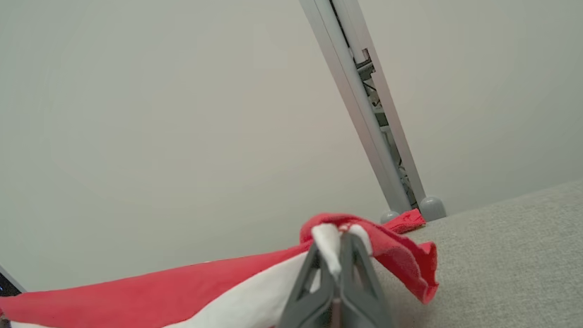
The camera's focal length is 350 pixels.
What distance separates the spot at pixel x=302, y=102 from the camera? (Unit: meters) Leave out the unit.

0.559

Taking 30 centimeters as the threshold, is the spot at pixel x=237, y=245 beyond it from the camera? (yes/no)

yes

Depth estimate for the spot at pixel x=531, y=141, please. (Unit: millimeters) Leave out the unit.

485

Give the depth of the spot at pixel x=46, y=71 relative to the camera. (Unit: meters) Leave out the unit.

0.638

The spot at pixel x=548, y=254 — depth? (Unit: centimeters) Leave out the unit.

21.7

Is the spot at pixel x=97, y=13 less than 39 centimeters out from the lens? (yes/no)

no

